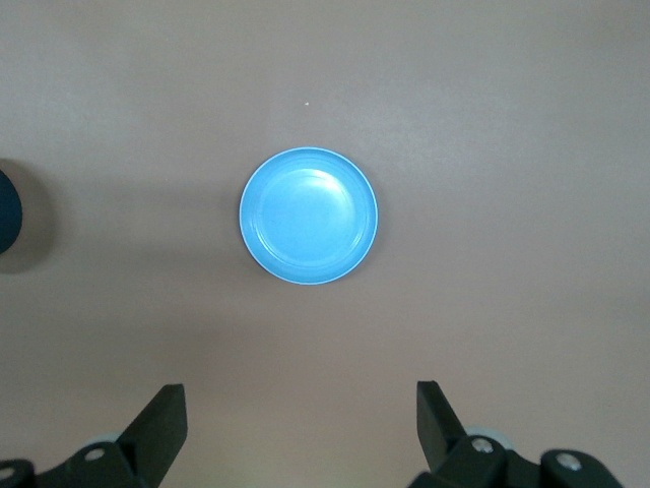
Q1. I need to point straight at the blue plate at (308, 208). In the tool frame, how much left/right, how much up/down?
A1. Left 0.013 metres and up 0.065 metres.

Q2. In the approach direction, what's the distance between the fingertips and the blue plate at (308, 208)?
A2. 0.420 metres.

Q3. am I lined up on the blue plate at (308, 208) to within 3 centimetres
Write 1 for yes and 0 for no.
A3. 0

